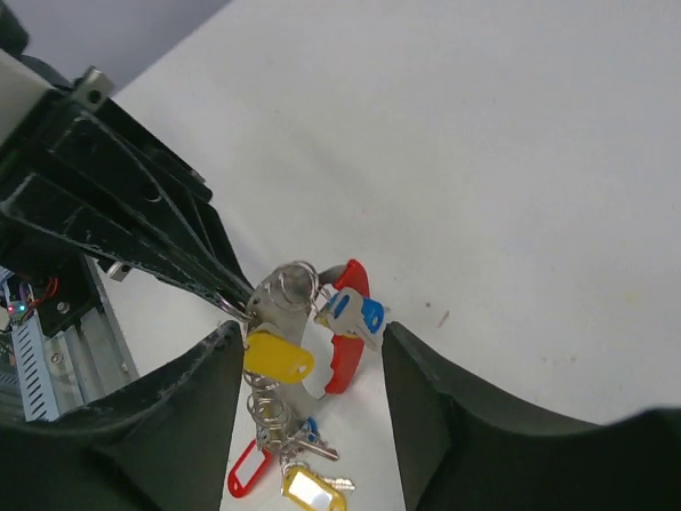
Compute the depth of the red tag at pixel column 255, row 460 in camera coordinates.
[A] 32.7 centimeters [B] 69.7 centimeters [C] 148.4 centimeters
A
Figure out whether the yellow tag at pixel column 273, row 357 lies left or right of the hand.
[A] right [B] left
B
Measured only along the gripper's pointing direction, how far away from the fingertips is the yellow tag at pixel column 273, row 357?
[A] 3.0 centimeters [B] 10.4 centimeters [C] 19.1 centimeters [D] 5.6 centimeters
A
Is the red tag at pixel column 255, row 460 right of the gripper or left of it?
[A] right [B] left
B
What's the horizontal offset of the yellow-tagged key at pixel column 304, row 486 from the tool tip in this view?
0.7 centimeters to the left.
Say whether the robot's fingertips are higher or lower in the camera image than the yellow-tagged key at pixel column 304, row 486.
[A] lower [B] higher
B
